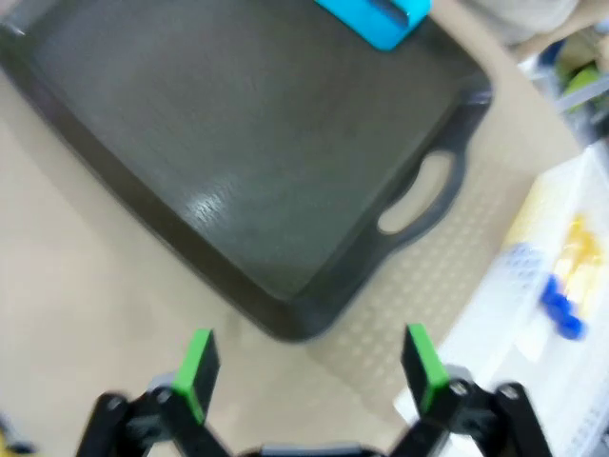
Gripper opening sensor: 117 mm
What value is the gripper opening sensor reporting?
The gripper opening sensor reports 117 mm.
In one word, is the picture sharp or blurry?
Blurry
Pixel (173, 168) vs the spot at pixel (574, 253), which is nearer the lens?
Pixel (173, 168).
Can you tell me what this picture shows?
A gripper with green-lined fingers is over a light brown surface that holds a dark tray with a bright blue object on it, next to a white container with yellow and blue items inside.
For this image, determine the depth of pixel (560, 176). [cm]
Approx. 24.9 cm.
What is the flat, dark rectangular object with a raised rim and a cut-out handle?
It is a dark tray with a handle.
What distance is there between the white basket at pixel (495, 325) and the spot at pixel (382, 14) in cm?
Approx. 24.6 cm.
How much is the distance from the spot at pixel (574, 253) to pixel (285, 369) in cm?
Approx. 28.7 cm.
